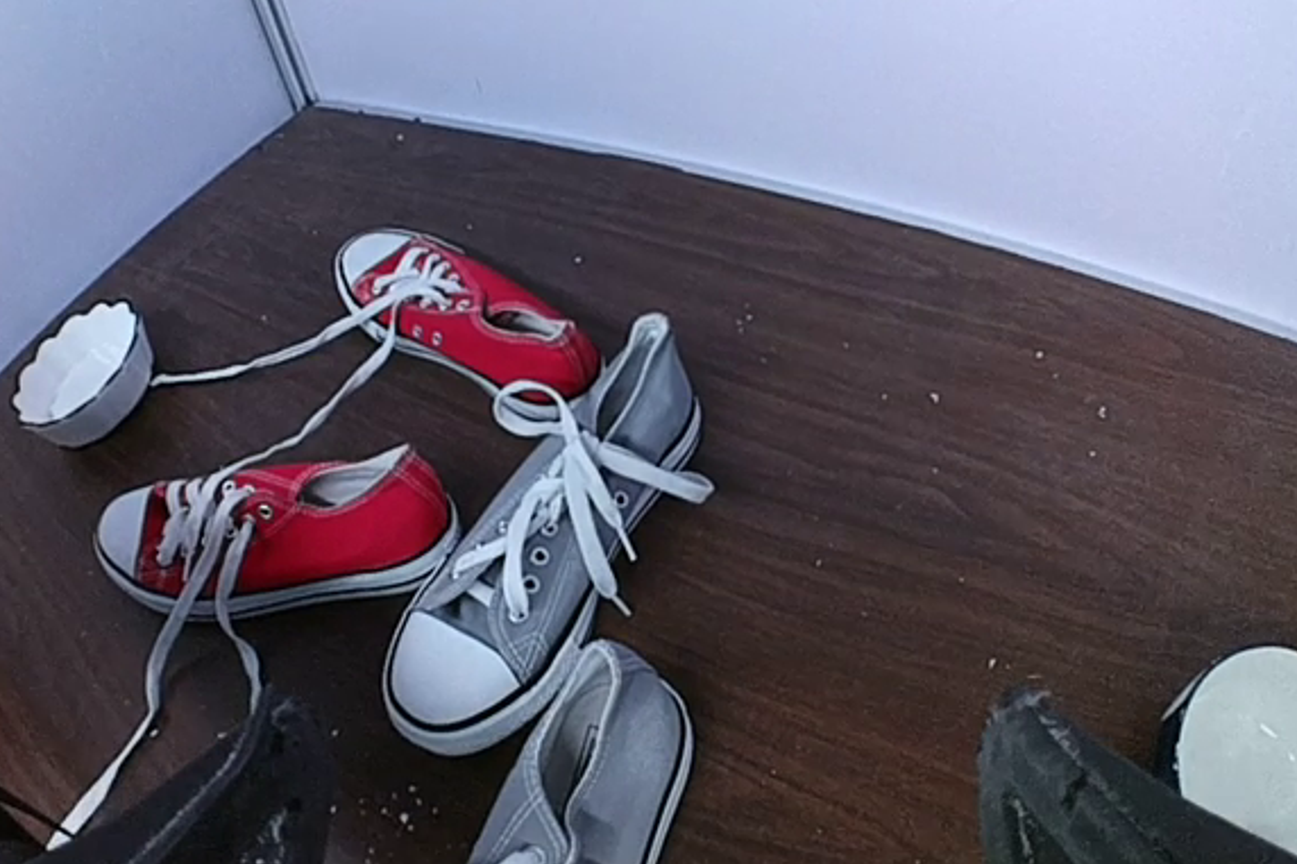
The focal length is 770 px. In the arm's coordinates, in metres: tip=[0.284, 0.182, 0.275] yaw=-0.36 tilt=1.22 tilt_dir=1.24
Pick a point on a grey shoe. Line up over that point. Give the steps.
Grey shoe: at (484, 649)
Going straight down, the gripper lands: below the image
Gap right in the image ≈ -0.099 m
Gap up in the image ≈ 0.110 m
Image right, in the arm's axes = (cos(yaw), sin(yaw)) = (cos(-0.36), sin(-0.36)) = (0.936, -0.352)
Image up, in the arm's axes = (-sin(yaw), cos(yaw)) = (0.352, 0.936)
Move = gap right · image right + gap up · image up = -0.099 · (0.936, -0.352) + 0.110 · (0.352, 0.936) = (-0.054, 0.138) m
New position = tip + move = (0.284, 0.182) + (-0.054, 0.138) = (0.230, 0.320) m
Length of the move = √((-0.054)² + 0.138²) = 0.148 m
Lined up before the move (within 0.02 m)? 0.148 ≥ 0.02, so no
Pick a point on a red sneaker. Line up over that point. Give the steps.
Red sneaker: at (484, 329)
Going straight down, the gripper lands: below the image
Gap right in the image ≈ -0.117 m
Gap up in the image ≈ 0.304 m
Image right, in the arm's axes = (cos(yaw), sin(yaw)) = (cos(-0.36), sin(-0.36)) = (0.936, -0.352)
Image up, in the arm's axes = (-sin(yaw), cos(yaw)) = (0.352, 0.936)
Move = gap right · image right + gap up · image up = -0.117 · (0.936, -0.352) + 0.304 · (0.352, 0.936) = (-0.003, 0.326) m
New position = tip + move = (0.284, 0.182) + (-0.003, 0.326) = (0.281, 0.508) m
Length of the move = √((-0.003)² + 0.326²) = 0.326 m
Lined up before the move (within 0.02 m)? 0.326 ≥ 0.02, so no
